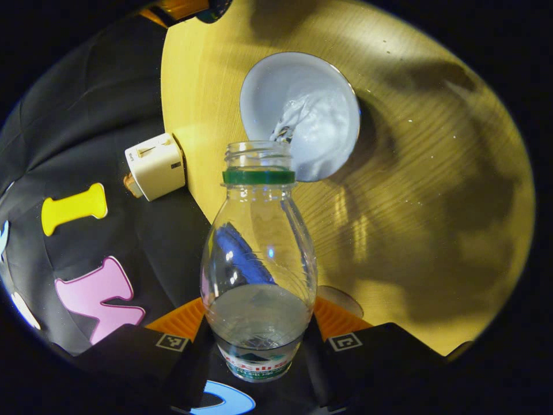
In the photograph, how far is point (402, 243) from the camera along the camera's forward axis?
134 mm

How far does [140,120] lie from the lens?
41.7cm

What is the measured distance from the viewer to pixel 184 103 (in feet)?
0.946

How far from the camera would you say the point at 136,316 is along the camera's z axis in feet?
0.946

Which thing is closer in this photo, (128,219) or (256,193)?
(256,193)

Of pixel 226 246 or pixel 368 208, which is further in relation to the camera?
pixel 368 208

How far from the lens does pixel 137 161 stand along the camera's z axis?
1.215 feet

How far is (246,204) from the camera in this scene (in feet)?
0.246

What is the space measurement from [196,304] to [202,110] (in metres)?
0.316

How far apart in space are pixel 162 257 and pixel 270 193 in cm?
51.3

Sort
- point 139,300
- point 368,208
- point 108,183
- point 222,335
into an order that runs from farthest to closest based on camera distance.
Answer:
point 108,183
point 139,300
point 368,208
point 222,335

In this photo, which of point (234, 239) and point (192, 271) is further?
point (192, 271)

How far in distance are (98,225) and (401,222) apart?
2.296 ft

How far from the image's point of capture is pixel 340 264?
0.707ft

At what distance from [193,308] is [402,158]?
18.0cm

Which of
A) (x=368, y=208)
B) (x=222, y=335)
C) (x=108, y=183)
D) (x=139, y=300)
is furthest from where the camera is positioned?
(x=108, y=183)

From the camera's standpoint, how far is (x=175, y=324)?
0.068 metres

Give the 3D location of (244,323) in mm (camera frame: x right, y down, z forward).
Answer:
(-13, 61, 69)

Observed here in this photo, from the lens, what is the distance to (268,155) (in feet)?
0.247

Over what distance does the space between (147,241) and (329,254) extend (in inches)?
19.74

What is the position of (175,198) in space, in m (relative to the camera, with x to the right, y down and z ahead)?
(-0.352, -0.037, 0.574)

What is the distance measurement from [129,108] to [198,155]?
372 mm

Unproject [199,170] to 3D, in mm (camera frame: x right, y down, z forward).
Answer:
(-193, -107, 427)
